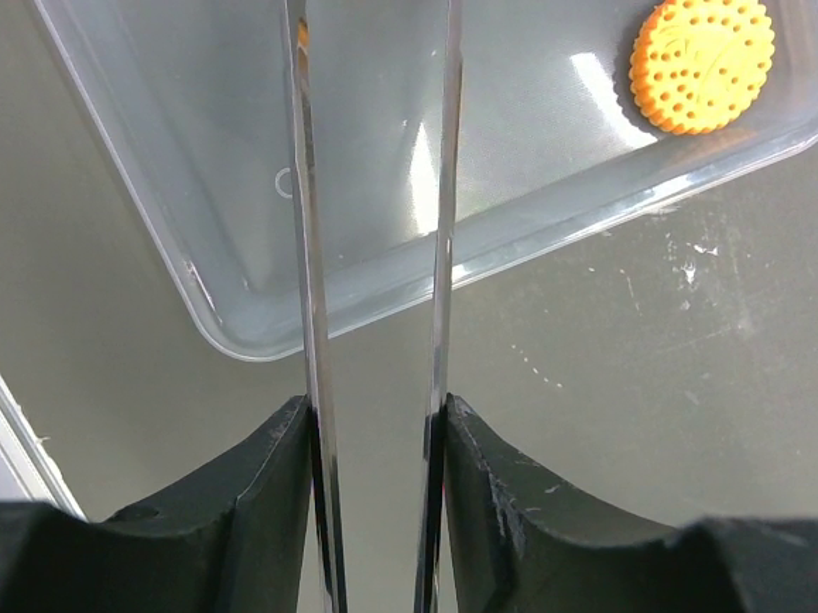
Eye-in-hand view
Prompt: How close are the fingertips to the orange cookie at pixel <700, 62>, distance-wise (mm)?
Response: approximately 163 millimetres

